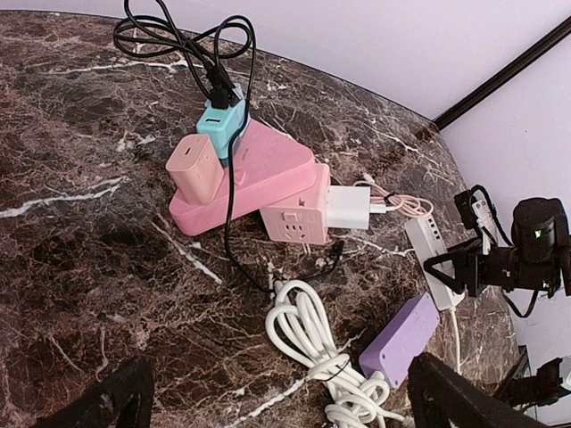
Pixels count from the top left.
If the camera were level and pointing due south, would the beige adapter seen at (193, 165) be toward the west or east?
east

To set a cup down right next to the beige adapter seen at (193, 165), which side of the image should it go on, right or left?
left

